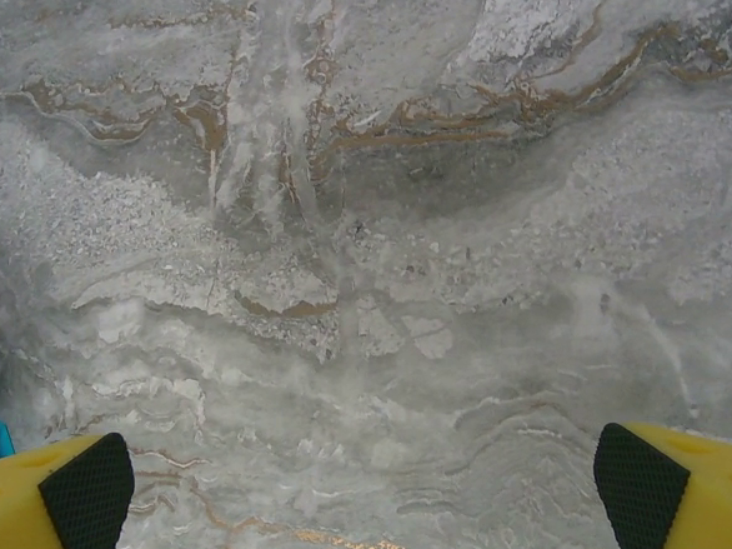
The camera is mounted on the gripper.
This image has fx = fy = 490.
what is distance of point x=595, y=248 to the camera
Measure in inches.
roughly 5.5 inches
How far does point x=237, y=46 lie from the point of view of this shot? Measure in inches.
roughly 7.5 inches
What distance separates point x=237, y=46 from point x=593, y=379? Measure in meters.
roughly 0.173 meters
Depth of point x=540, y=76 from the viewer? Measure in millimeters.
roughly 149 millimeters
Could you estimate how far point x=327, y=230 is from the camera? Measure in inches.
roughly 6.6 inches
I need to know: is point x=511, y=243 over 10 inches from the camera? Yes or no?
no
